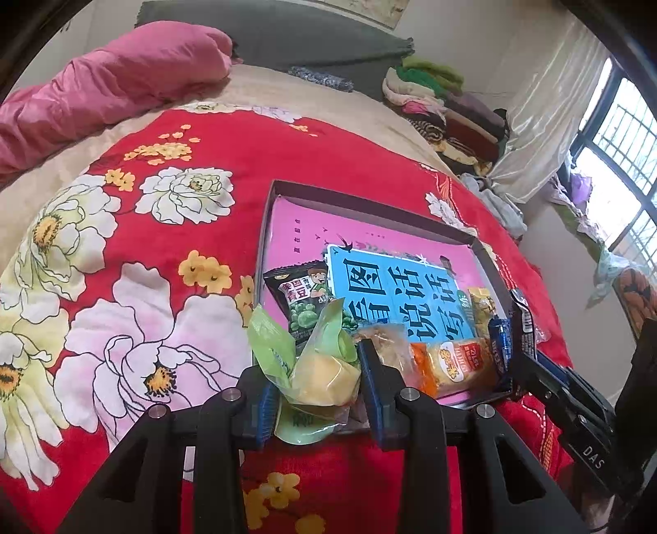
In the comparison between point x=535, y=250 and point x=378, y=346, the closer to the camera is point x=378, y=346.
Point x=319, y=146 has a depth from the camera of 0.412 m.
The estimated depth of point x=413, y=104 from the camera is 1.241 m.
Judging by eye, point x=434, y=291 is 0.259 m from the camera.
Point x=434, y=291 and point x=319, y=146 are 0.324 m apart.
From the lens, point x=461, y=204 is about 0.503 m away.
